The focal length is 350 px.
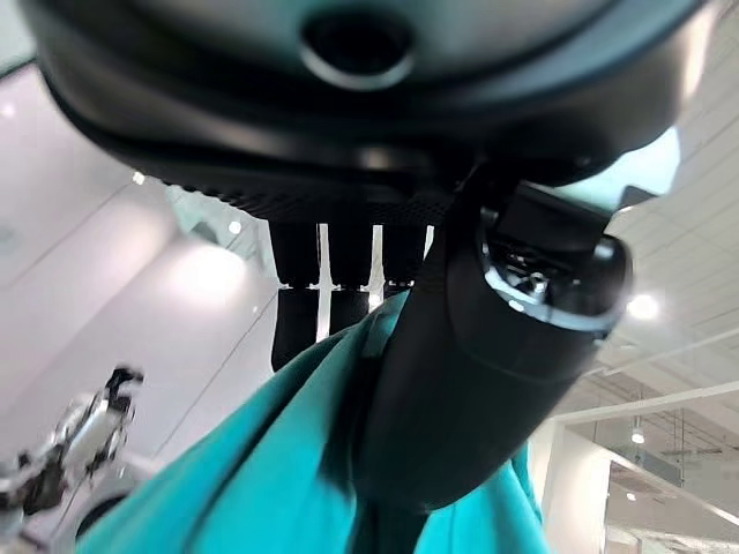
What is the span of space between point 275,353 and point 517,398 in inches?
4.23

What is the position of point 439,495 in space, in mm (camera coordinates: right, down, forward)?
(12, 46, 79)

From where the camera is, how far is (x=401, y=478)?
0.078m

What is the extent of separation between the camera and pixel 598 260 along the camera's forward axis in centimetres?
6.2

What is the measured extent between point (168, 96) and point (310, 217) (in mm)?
49

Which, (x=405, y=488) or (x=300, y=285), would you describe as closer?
(x=405, y=488)

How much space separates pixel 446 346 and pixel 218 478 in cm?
5.3

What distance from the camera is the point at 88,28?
41 mm

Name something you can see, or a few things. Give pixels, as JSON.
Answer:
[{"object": "teal garment", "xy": [255, 486]}]

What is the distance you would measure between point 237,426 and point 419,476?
0.043 meters

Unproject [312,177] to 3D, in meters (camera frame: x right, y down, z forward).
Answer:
(-0.013, -0.020, 0.061)

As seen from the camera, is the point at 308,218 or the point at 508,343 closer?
the point at 508,343

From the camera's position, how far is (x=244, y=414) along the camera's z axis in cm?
8.5

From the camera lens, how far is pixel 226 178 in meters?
0.061

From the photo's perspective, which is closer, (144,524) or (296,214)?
(144,524)

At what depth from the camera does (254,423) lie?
0.082 metres

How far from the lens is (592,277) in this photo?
2.40 inches

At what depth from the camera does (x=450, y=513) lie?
0.275 ft
